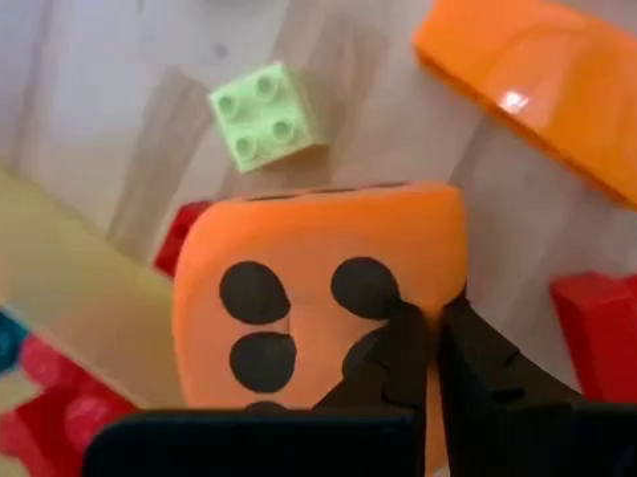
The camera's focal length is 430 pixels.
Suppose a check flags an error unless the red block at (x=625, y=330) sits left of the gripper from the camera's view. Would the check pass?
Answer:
no
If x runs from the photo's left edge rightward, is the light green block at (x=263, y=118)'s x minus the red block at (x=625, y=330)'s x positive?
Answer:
no
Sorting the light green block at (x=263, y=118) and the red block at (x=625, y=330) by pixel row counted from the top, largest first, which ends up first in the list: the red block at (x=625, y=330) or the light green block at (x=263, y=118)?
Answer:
the red block
